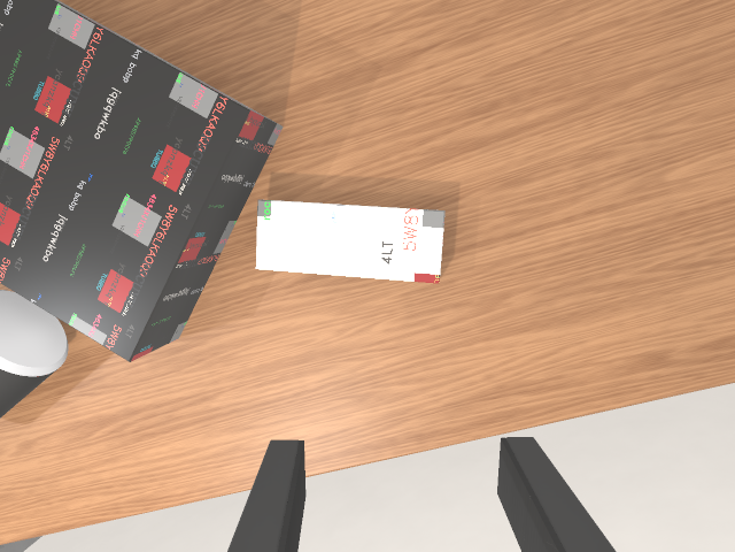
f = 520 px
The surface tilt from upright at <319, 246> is 90°.
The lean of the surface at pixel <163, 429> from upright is 90°.
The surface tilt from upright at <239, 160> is 0°.
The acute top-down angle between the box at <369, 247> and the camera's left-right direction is 3°.
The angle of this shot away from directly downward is 11°.
